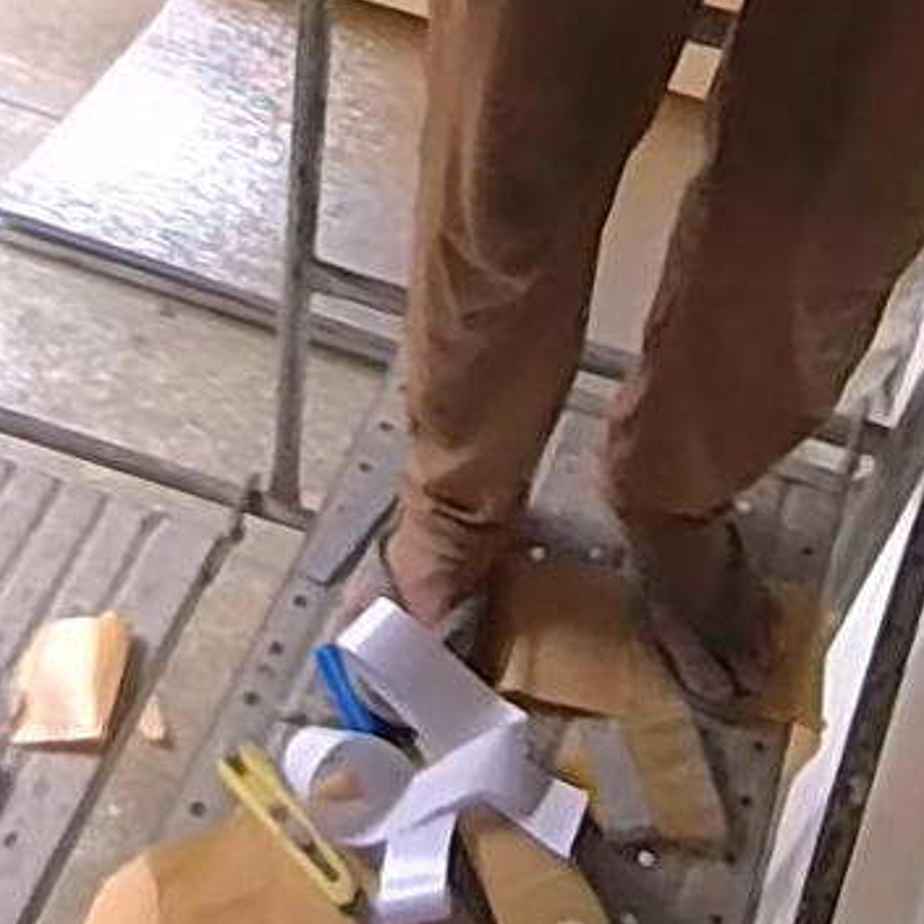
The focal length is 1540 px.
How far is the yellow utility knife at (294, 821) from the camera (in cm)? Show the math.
Edges: (231, 752), (351, 906)
True span parallel to the image plane ≈ 14.5 cm
Apparent span = √((351 - 231)² + (906 - 752)²) = 195 px
Depth = focal length × true span / apparent span = 1540 × 14.5 / 195 = 114.5 cm
